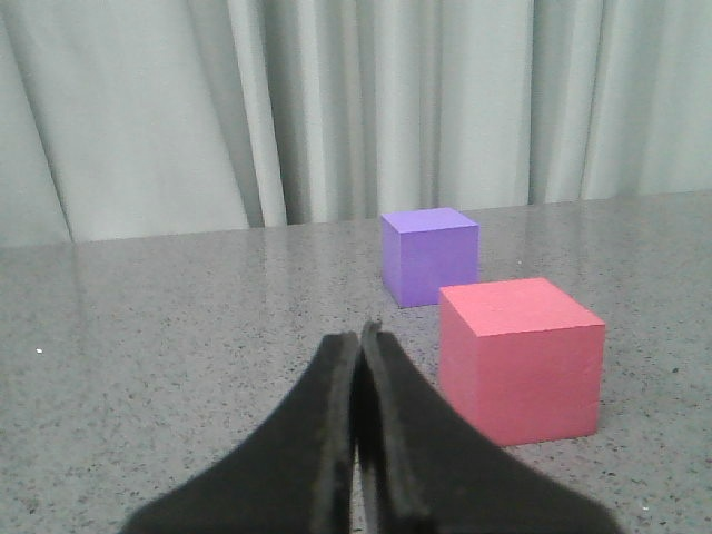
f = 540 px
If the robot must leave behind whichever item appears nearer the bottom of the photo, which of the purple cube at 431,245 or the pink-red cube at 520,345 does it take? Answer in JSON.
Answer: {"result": "the purple cube"}
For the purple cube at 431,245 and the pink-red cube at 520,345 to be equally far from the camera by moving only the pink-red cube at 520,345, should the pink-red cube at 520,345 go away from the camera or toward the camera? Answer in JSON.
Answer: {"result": "away from the camera"}
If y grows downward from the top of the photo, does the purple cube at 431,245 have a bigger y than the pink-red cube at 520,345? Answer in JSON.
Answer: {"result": "no"}
